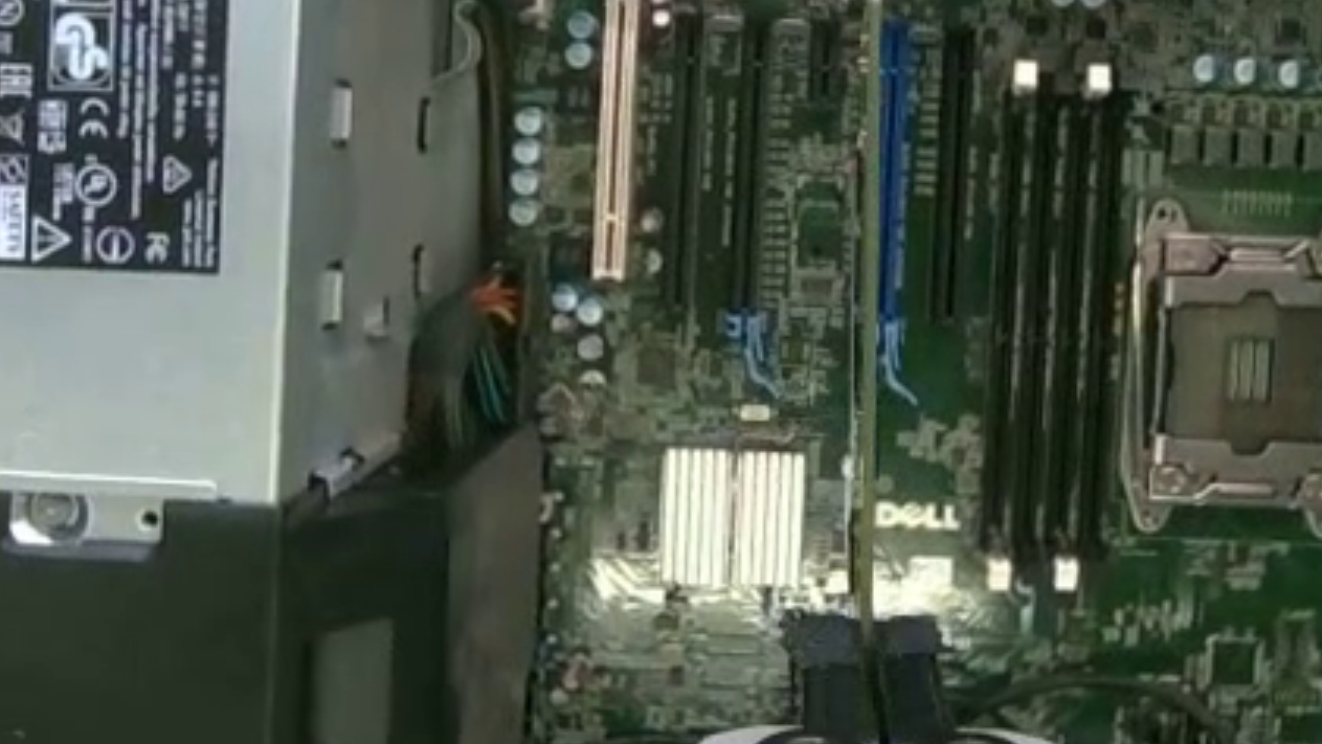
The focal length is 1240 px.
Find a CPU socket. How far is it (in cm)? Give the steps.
Location: (1248, 356)
Opposite edges: (1247, 507), (1256, 237)
Apparent size = sqrt((1256 - 1247)**2 + (507 - 237)**2) = 270 px
True size ~ 8.3 cm
Depth = focal length * true size / apparent size = 1240 * 8.3 / 270 = 38.1 cm
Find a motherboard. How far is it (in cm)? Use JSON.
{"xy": [1025, 164], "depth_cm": 38.1}
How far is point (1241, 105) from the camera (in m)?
0.38
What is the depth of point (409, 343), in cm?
31.6
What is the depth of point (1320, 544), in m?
0.39
